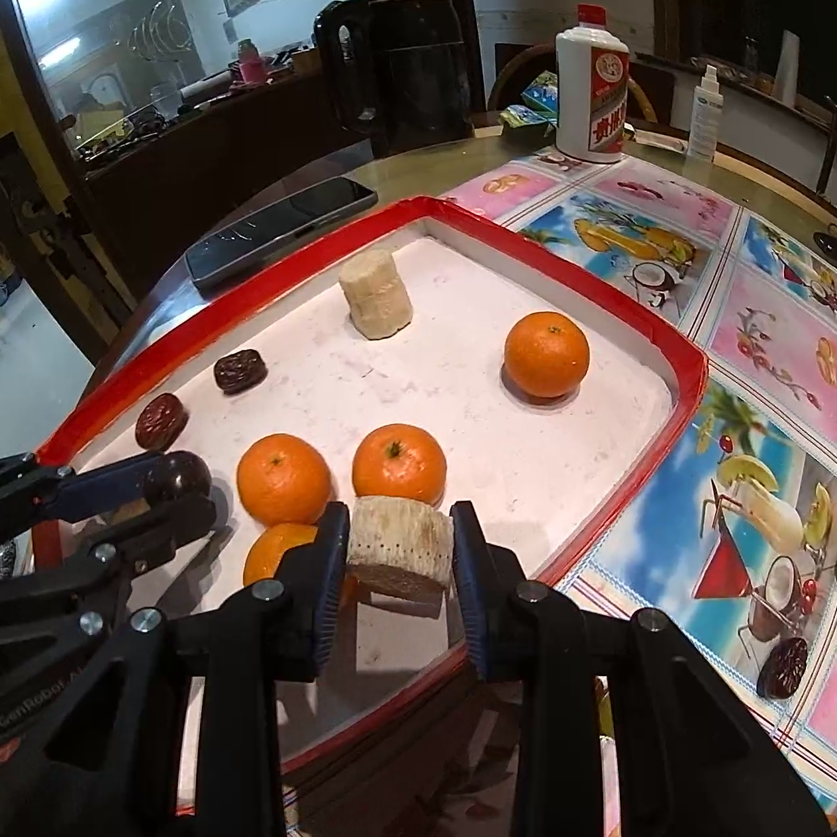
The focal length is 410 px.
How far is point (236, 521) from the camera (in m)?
0.159
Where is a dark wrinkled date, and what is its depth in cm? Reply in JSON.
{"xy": [163, 416], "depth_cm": 17.9}
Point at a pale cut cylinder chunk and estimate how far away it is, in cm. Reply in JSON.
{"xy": [380, 306], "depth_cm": 19.2}
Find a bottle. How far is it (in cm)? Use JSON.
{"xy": [597, 136], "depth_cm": 30.7}
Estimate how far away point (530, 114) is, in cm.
38.5
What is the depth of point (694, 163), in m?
0.352
